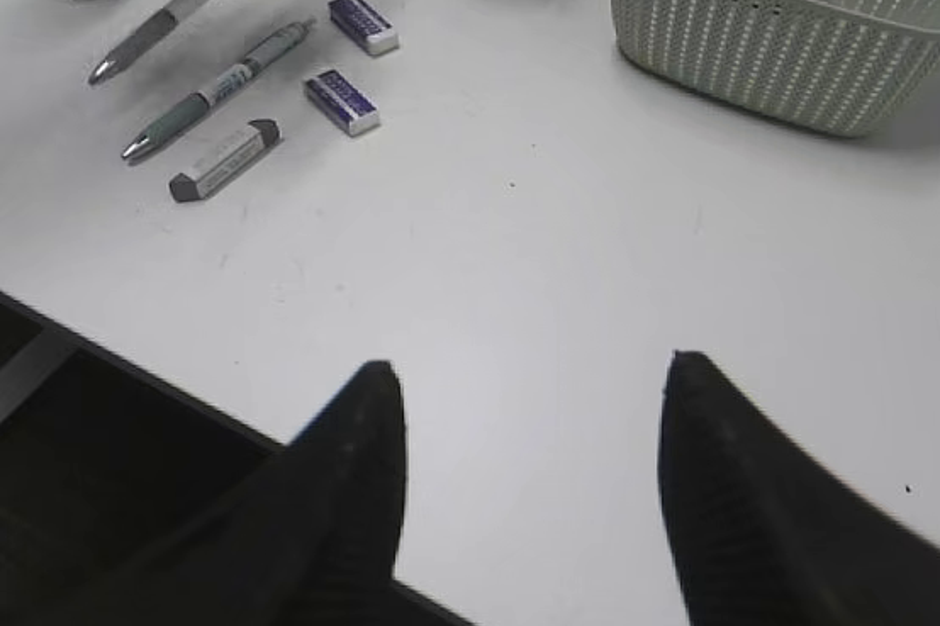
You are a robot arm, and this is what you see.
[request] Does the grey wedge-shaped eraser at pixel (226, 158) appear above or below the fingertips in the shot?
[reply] Above
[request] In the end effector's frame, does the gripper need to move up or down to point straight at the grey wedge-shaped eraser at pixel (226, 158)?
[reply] Down
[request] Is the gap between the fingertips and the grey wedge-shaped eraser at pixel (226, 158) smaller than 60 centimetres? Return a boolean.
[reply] True
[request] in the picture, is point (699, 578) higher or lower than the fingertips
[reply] Lower
